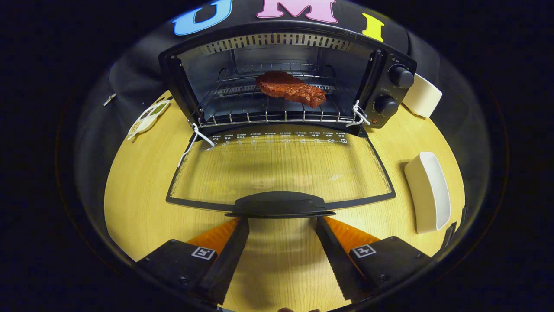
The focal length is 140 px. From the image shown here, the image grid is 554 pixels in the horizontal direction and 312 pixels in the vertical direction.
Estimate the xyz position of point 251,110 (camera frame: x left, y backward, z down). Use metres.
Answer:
(0.050, -0.221, -0.099)

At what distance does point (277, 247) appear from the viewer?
133 mm

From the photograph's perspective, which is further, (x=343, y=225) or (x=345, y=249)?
(x=343, y=225)

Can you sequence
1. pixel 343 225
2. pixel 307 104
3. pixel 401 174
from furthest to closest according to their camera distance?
pixel 401 174, pixel 307 104, pixel 343 225

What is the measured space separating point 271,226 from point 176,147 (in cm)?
22.7

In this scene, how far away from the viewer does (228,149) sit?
199mm

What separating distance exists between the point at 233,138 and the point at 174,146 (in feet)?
0.421

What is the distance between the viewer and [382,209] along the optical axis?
0.144 metres

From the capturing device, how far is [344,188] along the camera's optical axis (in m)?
0.163

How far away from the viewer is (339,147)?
0.196m

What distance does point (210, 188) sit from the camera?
17.0 cm

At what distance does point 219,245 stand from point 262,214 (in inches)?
2.09

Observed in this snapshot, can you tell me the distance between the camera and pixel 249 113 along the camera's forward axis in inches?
6.54

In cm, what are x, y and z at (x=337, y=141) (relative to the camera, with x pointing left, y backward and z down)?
(-8.4, -19.9, -3.4)

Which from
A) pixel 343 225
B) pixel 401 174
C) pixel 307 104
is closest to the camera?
pixel 343 225

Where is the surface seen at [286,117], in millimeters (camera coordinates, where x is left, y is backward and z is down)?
(-6, -161, -60)

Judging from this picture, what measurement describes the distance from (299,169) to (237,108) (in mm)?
162

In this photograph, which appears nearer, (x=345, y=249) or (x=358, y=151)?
(x=345, y=249)

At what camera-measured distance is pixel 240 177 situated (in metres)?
0.177

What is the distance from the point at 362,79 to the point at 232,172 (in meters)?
0.228

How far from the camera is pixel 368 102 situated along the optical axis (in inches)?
5.95

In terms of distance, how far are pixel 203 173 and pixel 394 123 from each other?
0.404 m
